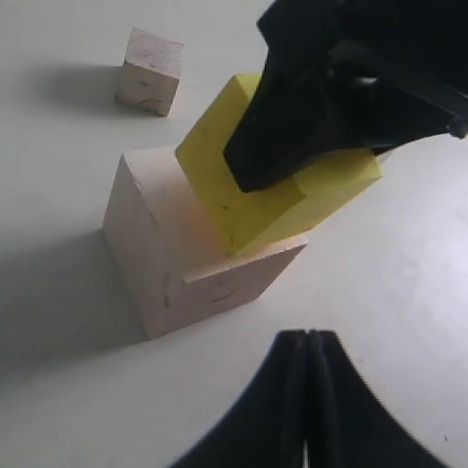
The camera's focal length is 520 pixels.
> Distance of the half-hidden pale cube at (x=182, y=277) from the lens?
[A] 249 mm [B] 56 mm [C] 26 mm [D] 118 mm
A
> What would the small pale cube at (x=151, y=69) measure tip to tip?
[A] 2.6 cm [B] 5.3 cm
B
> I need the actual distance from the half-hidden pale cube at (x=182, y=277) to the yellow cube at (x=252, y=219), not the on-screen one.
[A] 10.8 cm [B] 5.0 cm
B
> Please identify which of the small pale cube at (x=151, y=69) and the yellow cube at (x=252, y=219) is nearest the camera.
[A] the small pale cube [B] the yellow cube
B
